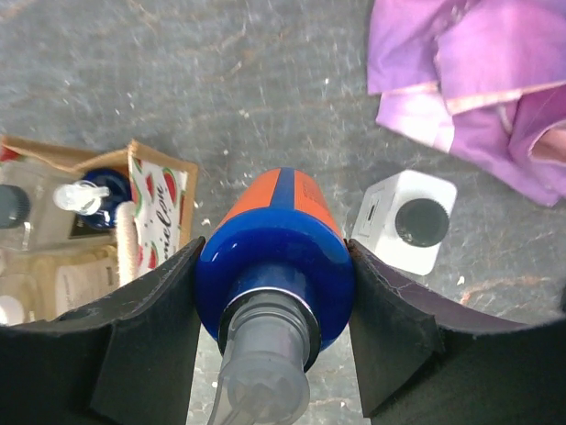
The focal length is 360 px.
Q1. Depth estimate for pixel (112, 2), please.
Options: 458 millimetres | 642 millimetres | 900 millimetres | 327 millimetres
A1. 458 millimetres

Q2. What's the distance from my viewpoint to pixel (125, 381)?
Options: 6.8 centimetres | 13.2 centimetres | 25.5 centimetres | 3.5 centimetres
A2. 6.8 centimetres

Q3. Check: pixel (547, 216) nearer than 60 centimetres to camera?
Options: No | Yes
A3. Yes

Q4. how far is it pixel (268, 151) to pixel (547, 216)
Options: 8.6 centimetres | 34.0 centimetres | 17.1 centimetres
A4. 34.0 centimetres

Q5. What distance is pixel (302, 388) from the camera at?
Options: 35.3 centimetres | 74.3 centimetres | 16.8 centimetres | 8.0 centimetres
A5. 8.0 centimetres

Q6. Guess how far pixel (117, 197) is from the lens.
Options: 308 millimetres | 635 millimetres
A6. 308 millimetres

